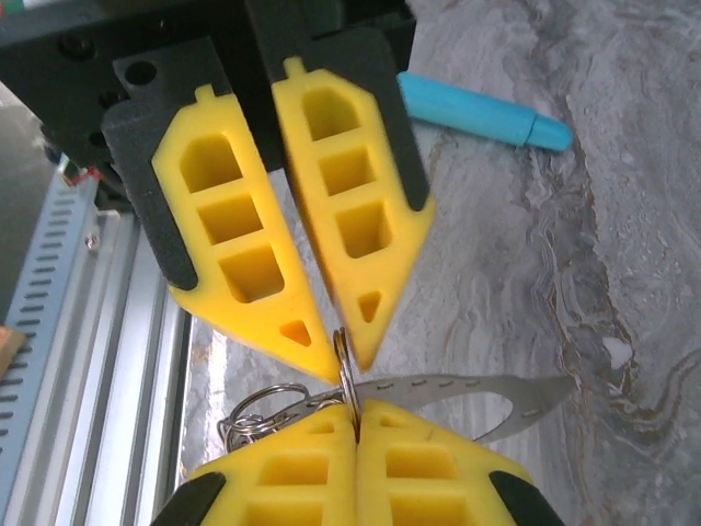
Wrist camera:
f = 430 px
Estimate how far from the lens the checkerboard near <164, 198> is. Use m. I don't see the checkerboard anywhere in the frame.
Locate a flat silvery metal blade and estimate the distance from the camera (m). <482, 395>, 0.275 m
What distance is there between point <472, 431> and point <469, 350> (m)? Estimated: 0.052 m.
